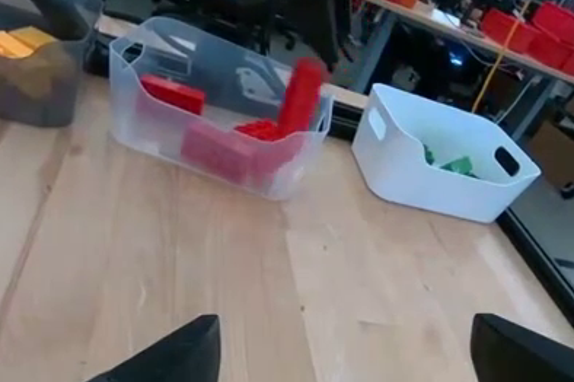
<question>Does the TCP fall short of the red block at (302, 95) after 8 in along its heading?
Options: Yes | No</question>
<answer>Yes</answer>
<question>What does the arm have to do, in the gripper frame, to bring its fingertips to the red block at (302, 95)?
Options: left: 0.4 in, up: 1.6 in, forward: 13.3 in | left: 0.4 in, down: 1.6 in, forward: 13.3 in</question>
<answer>left: 0.4 in, up: 1.6 in, forward: 13.3 in</answer>
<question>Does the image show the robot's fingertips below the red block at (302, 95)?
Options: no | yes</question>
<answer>yes</answer>
